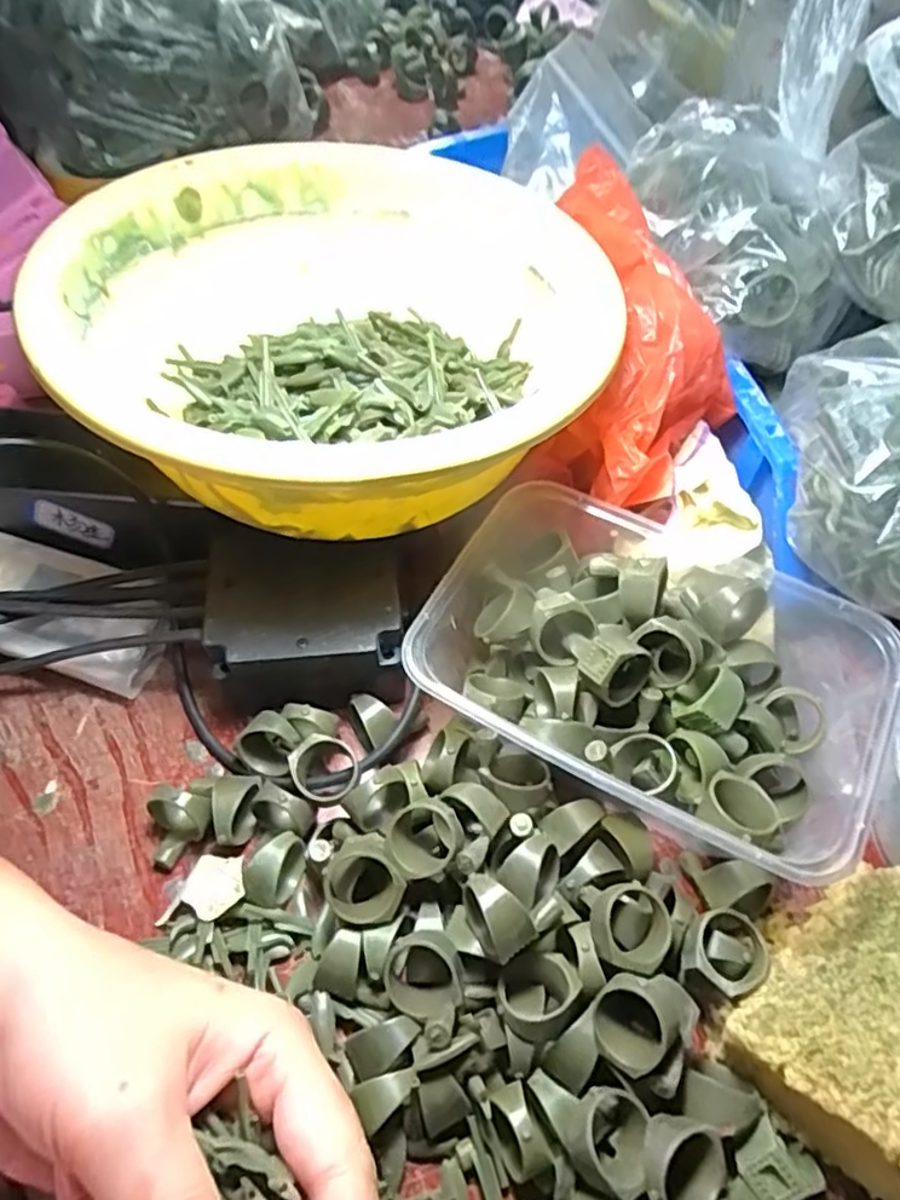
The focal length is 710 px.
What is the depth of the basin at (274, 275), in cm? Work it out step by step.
Opposite edges: (12, 311), (622, 352)
True size ≈ 27.0 cm
Size in the image = √((622 - 12)² + (352 - 311)²) = 611 px
Depth = focal length × true size / size in the image = 710 × 27.0 / 611 = 31.4 cm
